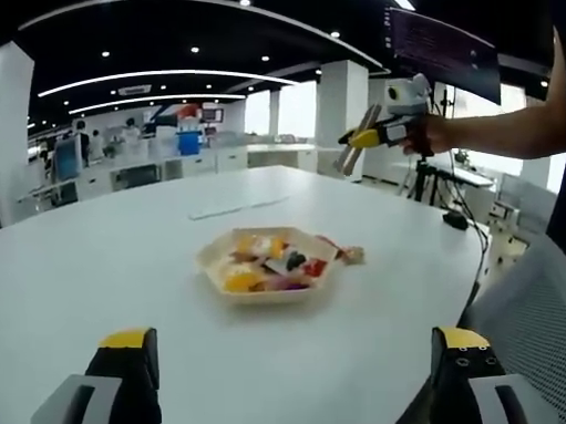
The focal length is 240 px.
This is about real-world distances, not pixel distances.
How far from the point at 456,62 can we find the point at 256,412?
1208 millimetres

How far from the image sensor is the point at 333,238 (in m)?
0.491

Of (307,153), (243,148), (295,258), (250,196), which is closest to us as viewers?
(295,258)

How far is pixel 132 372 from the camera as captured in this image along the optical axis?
5.8cm

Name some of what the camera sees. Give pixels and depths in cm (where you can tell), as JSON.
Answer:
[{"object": "mesh chair", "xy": [543, 328]}, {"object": "tray", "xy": [219, 261], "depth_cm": 37.3}, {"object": "table", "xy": [96, 272], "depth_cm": 32.4}]

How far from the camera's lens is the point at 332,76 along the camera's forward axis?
396.8 centimetres

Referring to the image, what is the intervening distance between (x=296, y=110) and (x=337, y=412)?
6.159 metres

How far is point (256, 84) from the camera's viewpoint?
5767 mm

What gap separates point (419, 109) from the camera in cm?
33.1

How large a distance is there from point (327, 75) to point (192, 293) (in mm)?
4808

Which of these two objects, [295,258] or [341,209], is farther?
[341,209]

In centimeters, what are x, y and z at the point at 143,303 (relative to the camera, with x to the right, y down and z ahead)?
(-20.1, 12.5, 27.2)

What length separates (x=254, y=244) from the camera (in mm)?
379

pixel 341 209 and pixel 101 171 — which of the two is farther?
pixel 101 171

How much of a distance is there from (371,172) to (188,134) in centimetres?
398.7

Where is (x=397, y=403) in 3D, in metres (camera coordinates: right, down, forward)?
(0.106, 0.177, 0.144)

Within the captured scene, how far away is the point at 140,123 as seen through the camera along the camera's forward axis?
5592mm

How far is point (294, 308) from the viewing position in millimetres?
288
